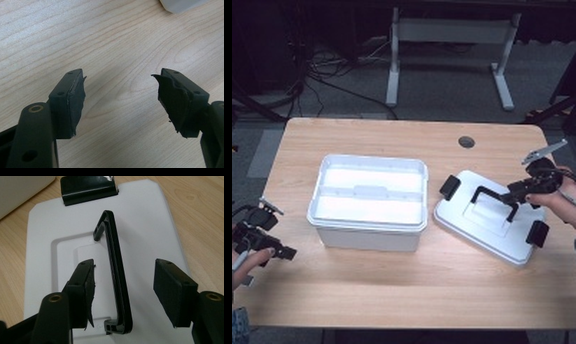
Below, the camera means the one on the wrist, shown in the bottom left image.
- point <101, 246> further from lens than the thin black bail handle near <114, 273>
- Yep.
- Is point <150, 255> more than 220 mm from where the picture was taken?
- Nope.
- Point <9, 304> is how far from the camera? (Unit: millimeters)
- 191 mm.
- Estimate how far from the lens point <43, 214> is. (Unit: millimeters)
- 198 mm.
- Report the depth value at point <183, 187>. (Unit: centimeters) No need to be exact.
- 21 cm.
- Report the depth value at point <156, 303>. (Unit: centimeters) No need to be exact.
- 15 cm.
